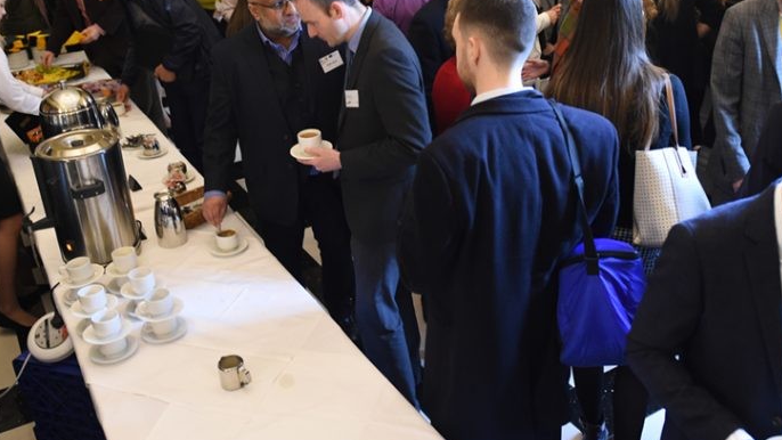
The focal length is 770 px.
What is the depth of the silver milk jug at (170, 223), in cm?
239.3
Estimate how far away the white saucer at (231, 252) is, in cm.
234.5
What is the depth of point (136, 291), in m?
2.043
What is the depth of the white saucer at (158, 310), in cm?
196.9
